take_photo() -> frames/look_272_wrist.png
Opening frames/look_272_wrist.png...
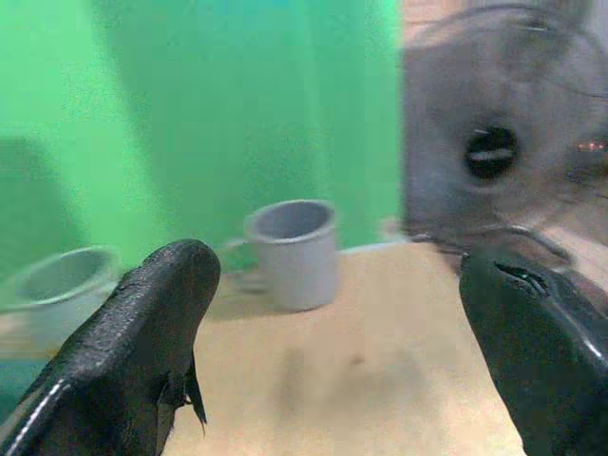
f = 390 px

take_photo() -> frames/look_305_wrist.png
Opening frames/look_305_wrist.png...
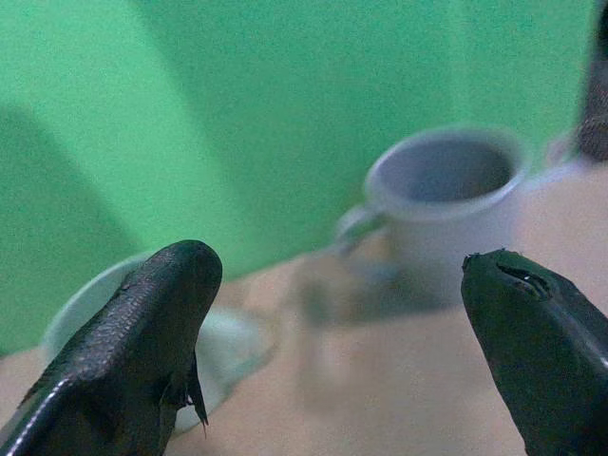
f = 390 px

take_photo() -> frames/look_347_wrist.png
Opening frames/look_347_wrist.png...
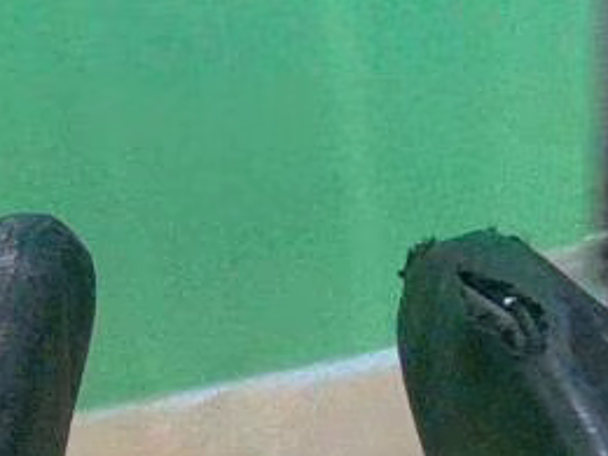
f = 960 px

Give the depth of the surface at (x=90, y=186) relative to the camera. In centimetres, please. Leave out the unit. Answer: 32.3
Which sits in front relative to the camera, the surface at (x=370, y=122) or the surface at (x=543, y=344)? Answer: surface at (x=543, y=344)
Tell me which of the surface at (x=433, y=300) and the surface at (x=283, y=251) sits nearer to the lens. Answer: surface at (x=433, y=300)
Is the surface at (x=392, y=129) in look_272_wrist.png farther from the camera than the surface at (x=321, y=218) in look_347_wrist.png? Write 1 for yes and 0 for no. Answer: 1
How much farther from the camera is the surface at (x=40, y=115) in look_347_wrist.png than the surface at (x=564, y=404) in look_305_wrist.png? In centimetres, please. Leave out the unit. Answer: 24.3
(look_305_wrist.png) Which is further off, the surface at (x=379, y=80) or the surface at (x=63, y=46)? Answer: surface at (x=379, y=80)
